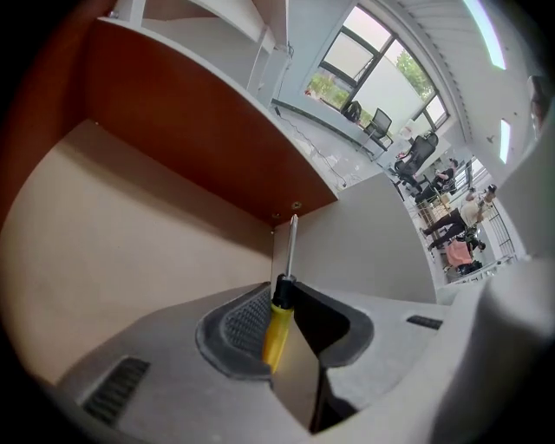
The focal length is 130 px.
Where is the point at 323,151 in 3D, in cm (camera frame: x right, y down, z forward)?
(56.9, -89.4, 142.7)

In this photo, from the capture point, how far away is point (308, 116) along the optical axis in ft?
6.916

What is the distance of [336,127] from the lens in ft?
7.389

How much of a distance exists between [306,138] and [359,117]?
75.94 inches

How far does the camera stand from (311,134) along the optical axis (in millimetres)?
1596

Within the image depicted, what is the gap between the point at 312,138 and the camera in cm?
152.4

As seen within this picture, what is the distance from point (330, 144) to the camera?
1.702 metres

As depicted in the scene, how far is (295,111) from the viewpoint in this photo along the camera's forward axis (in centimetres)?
202.1

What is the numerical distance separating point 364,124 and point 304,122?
5.598 ft

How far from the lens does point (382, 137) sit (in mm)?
2095

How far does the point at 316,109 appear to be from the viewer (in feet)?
6.470

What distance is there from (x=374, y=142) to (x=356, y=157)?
4.159ft

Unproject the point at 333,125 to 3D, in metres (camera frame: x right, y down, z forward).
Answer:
(1.172, -2.074, 2.224)
